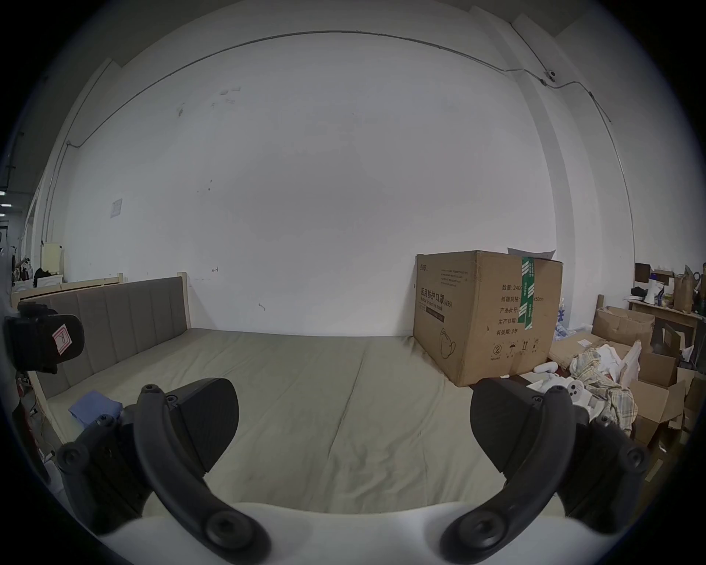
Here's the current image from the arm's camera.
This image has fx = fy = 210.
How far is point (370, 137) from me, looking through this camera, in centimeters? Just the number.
113.1

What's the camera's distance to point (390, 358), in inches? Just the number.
35.8

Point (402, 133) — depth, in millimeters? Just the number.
1137

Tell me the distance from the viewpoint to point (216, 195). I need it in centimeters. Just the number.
110.3

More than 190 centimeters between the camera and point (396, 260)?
no

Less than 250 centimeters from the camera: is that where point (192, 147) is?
yes

